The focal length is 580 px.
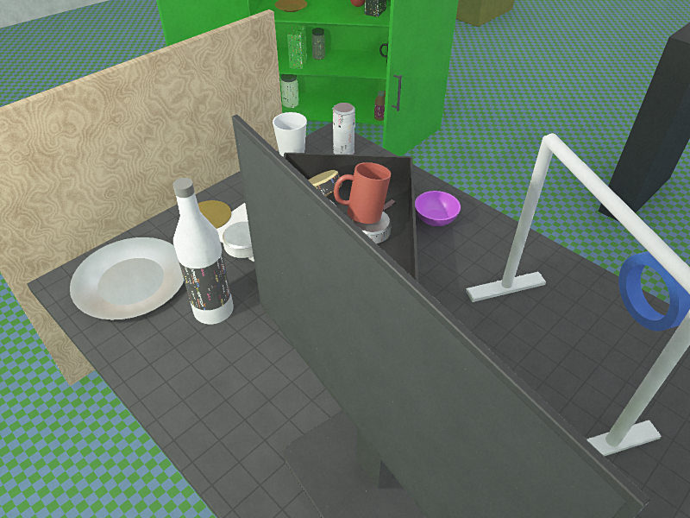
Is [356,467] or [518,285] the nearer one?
[356,467]

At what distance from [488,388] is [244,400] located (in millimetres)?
596

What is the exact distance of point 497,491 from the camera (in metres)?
0.520

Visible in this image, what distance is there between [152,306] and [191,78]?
2.209ft

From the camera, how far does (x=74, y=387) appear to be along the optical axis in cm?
170.9

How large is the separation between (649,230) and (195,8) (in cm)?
197.0

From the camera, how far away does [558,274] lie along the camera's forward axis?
1176mm

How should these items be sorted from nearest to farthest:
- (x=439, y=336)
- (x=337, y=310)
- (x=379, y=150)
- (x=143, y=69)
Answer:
(x=439, y=336) → (x=337, y=310) → (x=143, y=69) → (x=379, y=150)

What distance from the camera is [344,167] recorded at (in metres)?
1.365

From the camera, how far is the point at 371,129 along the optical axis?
269.9 centimetres

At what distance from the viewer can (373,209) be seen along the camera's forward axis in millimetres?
1189

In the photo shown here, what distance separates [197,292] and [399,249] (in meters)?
0.434

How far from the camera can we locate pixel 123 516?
144.3 centimetres

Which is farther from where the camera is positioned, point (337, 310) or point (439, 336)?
point (337, 310)

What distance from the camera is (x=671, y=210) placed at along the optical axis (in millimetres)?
2291

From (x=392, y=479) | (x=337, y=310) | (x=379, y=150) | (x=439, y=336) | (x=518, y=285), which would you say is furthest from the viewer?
(x=379, y=150)

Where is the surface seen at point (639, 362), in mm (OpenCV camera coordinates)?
(524, 183, 1023)

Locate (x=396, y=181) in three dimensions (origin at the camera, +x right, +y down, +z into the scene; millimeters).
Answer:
(124, -186, 1385)

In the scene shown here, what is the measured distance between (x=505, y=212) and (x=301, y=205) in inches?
70.59

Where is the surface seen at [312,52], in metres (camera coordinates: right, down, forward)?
(-0.150, -0.958, 2.667)

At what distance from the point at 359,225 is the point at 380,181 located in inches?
4.60

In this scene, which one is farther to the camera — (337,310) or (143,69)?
(143,69)

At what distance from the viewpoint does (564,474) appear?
42.2cm
